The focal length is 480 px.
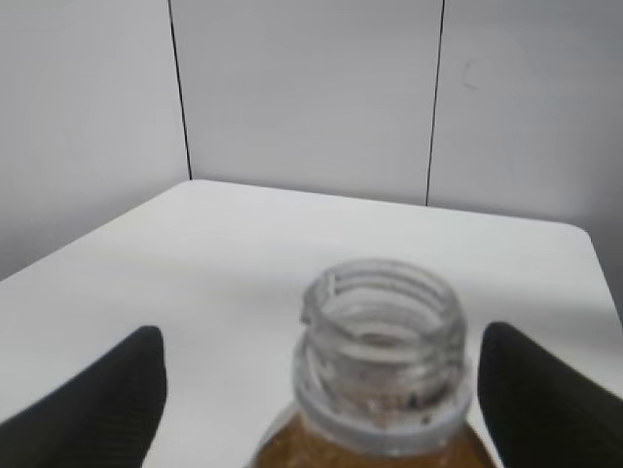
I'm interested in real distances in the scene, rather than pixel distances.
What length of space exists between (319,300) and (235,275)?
102 mm

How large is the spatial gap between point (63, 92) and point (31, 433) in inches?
22.77

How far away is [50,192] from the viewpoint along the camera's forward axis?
0.57 metres

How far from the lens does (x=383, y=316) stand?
1.287 feet

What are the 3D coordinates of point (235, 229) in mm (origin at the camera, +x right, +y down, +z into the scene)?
(-93, 14, 581)

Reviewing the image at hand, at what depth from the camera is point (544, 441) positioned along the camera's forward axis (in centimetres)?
8.8

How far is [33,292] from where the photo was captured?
0.44 m

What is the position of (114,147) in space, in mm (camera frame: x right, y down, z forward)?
(-264, -94, 645)

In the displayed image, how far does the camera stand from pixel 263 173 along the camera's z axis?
2.368 feet

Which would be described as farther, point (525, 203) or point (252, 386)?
point (525, 203)

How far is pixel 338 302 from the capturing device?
41.3cm

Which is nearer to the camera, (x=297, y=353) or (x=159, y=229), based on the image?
(x=297, y=353)

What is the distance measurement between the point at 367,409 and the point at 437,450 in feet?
0.14

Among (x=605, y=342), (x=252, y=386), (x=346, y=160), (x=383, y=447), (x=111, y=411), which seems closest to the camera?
(x=111, y=411)

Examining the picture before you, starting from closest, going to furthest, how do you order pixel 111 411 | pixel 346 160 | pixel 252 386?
1. pixel 111 411
2. pixel 252 386
3. pixel 346 160

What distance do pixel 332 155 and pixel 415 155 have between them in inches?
4.51

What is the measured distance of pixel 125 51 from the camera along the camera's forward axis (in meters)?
0.64

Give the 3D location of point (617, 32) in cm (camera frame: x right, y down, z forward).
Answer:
(32.3, -19.5, 50.8)

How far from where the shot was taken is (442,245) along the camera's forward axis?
0.54 metres

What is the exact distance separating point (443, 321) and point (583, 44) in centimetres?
35.3

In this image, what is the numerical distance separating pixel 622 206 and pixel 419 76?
285 mm

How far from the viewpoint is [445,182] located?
633 mm
